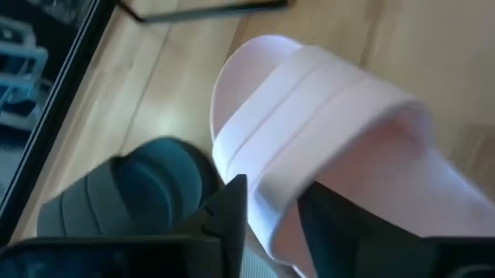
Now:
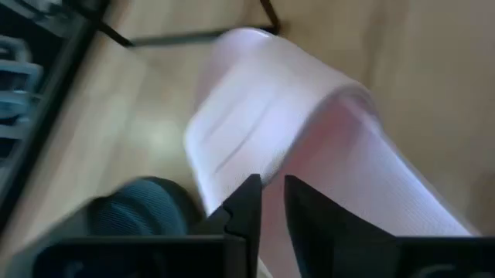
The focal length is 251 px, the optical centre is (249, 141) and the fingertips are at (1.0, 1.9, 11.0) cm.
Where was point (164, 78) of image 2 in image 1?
[178, 52]
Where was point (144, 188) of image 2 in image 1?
[163, 148]
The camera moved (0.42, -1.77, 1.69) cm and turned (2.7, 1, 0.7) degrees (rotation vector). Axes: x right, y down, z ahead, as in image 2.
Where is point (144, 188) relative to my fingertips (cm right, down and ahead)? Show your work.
Match in image 1: (163, 148)
Lens distortion: small
Corrected for the turn = (163, 148) rotated by (-2.7, -1, -0.7) degrees = (158, 161)
Parallax in y = 161 − 188 = -27 px
Pixels from centre = 161 − 141 = 20 px
Depth = (focal length × move down − pixels from centre × move ahead) / parallax = (251 × (-1.77) − 20 × 1.69) / (-27) = (-444.27 − 33.8) / (-27) = -478.07 / (-27) = 17.7 cm
Right of the camera = (x − centre x) × depth / focal length = (144 − 249) × 17.7 / 251 = -7.4 cm
Down from the camera = (y − centre y) × depth / focal length = (188 − 141) × 17.7 / 251 = 3.3 cm
Offset = (right, down, depth) − fingertips = (-7.4, 3.3, 17.7) − (1.0, 1.9, 11.0) = (-8.4, 1.4, 6.7) cm
Between the fingers? no
